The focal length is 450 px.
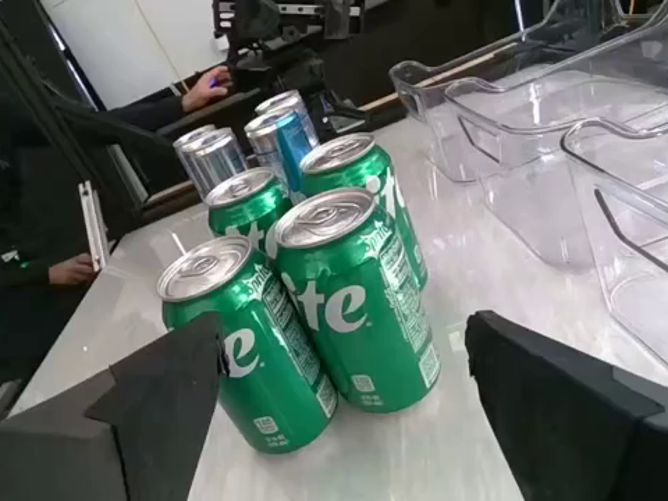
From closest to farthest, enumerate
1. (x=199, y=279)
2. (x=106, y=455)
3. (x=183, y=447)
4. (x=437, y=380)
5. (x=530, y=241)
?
(x=106, y=455)
(x=183, y=447)
(x=199, y=279)
(x=437, y=380)
(x=530, y=241)

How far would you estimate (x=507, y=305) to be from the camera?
31.3cm

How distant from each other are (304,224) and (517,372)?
0.151 m

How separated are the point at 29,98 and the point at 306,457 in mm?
688

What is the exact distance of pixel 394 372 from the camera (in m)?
0.244

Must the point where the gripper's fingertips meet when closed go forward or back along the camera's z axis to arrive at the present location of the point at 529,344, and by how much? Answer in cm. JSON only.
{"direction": "back", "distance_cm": 2.3}

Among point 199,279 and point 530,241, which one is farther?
point 530,241

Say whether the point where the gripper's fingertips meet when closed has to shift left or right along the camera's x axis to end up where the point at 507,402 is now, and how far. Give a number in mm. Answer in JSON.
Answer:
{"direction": "right", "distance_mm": 31}

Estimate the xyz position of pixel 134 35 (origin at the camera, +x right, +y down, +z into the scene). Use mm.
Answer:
(-1103, -1186, 2412)

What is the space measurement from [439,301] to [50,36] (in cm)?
248.8

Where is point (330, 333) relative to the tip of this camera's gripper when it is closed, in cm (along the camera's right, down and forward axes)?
(-0.5, 2.3, 12.2)

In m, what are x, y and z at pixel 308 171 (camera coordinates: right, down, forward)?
(-0.018, -0.052, 0.299)

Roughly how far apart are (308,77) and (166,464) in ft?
2.062

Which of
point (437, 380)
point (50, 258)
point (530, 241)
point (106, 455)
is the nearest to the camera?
point (106, 455)

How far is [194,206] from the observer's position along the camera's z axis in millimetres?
787

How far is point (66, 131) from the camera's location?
2.263 ft

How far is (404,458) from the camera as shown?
243mm

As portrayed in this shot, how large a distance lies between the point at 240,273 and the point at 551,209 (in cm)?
21.6

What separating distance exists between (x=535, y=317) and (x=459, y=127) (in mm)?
216

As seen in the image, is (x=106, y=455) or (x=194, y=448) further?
(x=194, y=448)

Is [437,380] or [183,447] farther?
[437,380]

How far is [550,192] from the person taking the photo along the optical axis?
0.306 m

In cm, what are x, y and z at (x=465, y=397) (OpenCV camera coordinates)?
(7.4, 8.4, 26.3)

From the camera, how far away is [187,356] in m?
0.080

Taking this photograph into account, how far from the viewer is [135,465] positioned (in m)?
0.063

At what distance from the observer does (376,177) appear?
0.961 feet

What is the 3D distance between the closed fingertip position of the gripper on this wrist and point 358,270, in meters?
0.103
